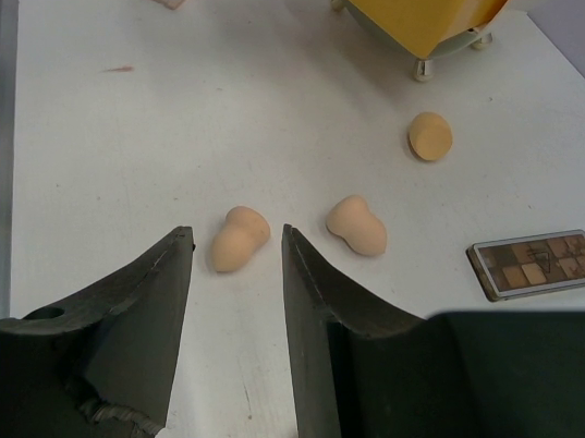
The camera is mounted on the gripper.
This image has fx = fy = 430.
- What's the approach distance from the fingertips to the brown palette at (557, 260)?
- 11.8 centimetres
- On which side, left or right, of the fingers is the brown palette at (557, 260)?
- right
